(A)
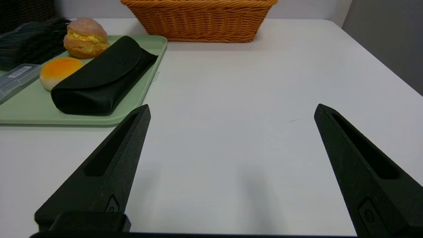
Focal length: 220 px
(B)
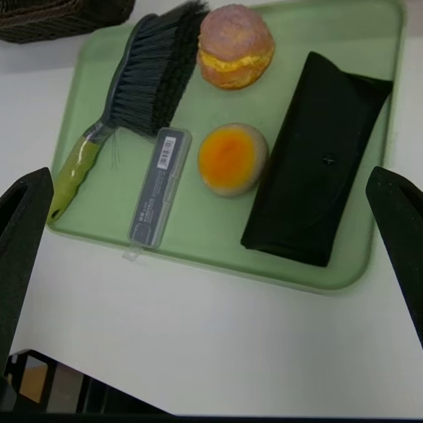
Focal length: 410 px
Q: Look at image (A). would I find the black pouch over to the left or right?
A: left
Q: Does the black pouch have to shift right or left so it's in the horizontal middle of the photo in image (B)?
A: left
